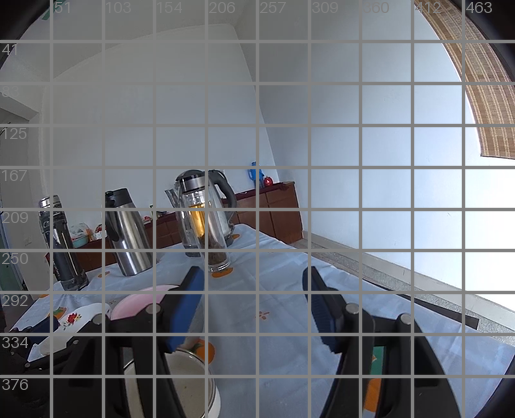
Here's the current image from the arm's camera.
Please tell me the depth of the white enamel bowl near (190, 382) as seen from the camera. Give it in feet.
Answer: 0.5
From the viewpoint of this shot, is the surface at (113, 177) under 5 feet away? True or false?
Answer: False
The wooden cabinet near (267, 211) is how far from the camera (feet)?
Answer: 8.1
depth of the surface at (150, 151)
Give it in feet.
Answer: 7.4
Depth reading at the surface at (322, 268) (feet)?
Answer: 1.1
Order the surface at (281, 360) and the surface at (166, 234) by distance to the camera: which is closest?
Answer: surface at (281, 360)
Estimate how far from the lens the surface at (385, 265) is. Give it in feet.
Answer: 4.5
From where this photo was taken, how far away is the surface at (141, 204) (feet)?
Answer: 7.6
